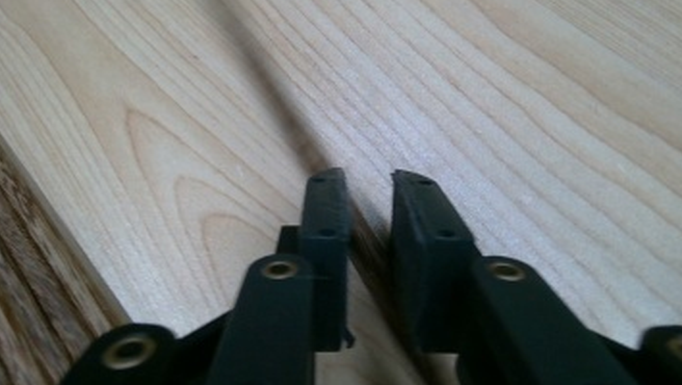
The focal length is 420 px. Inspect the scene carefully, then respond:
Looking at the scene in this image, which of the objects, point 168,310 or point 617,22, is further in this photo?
point 617,22

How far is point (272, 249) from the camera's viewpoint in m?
0.112

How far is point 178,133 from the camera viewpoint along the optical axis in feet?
0.415

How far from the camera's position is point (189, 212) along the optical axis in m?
0.116

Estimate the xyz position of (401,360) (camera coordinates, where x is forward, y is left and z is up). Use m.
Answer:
(0.100, -0.015, -0.041)

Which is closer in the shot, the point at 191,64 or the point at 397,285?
the point at 397,285

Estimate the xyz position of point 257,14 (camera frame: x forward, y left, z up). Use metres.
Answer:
(0.145, 0.029, 0.062)

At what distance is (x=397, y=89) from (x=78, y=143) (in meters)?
0.100

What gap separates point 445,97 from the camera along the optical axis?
13.0 centimetres

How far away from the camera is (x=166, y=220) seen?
0.379ft

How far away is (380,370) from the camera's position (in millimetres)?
100

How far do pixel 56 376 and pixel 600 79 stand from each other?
17.1 cm

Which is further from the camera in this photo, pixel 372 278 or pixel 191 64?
pixel 191 64

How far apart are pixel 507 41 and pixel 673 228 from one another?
2.87 inches

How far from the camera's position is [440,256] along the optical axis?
0.075m

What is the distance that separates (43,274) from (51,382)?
0.027 meters

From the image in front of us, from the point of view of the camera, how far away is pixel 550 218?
0.114 metres

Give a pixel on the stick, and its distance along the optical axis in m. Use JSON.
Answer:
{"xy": [264, 77], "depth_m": 0.134}
